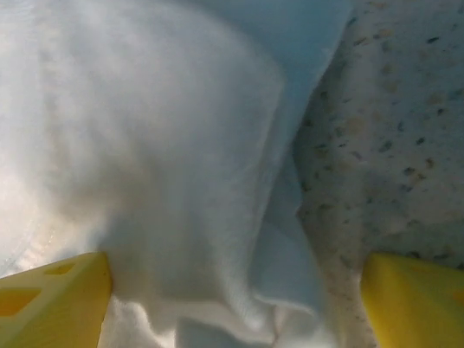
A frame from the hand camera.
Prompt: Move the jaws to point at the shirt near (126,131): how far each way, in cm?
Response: left 2.7cm and up 3.8cm

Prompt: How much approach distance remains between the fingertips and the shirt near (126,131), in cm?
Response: about 0.8cm

